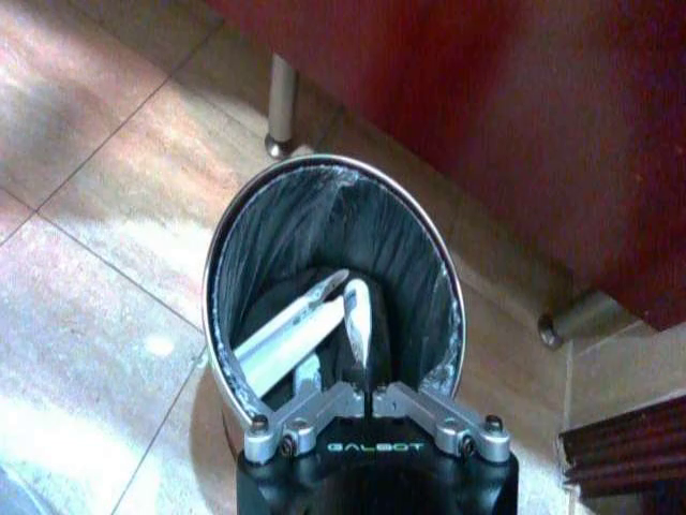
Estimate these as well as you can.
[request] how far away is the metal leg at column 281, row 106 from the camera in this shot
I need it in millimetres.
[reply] 591
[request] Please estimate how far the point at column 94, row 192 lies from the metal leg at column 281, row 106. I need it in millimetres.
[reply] 312
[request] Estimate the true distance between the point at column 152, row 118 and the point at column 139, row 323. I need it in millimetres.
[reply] 296
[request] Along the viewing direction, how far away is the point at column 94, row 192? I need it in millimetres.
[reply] 544
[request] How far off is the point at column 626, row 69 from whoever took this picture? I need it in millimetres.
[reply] 324
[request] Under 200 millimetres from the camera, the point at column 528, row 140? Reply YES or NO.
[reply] NO
